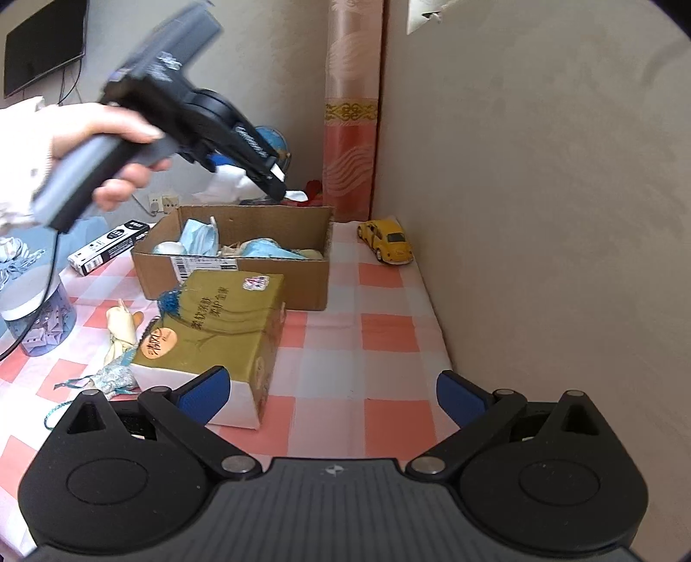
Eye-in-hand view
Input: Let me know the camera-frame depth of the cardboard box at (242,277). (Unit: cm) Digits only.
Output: 28.6
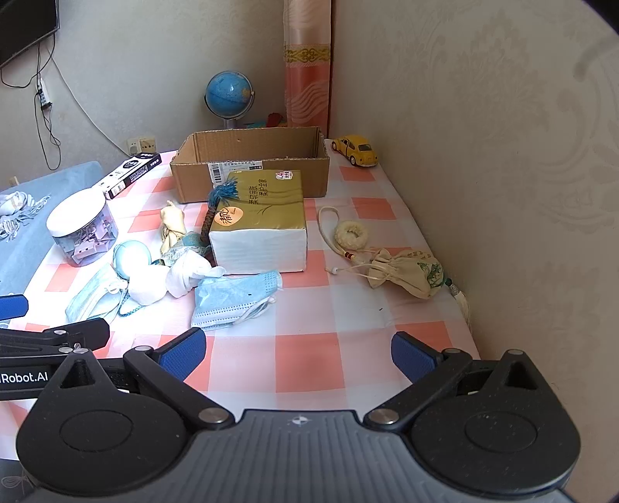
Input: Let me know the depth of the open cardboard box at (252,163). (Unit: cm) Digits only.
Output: 37.0
